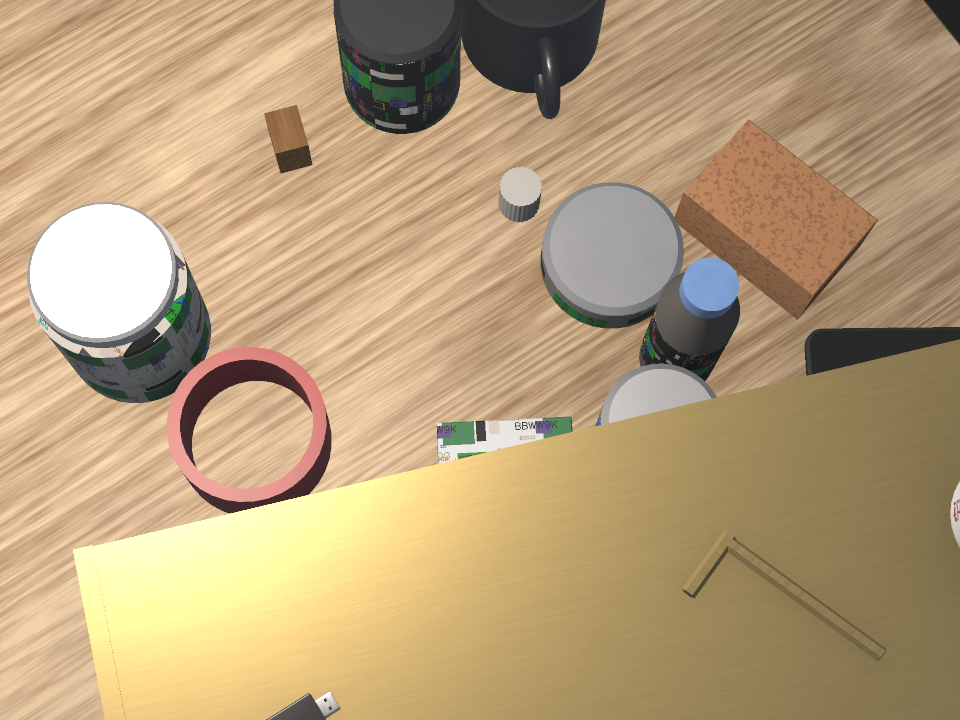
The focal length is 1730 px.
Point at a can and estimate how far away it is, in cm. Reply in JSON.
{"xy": [399, 60], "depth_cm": 98.8}
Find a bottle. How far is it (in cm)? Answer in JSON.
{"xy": [694, 318], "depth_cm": 93.2}
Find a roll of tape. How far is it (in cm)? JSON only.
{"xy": [223, 378], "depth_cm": 102.4}
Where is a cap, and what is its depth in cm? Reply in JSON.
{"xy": [520, 194], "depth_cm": 105.2}
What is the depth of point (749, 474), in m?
0.702
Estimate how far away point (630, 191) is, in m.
1.047
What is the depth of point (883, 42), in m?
1.115
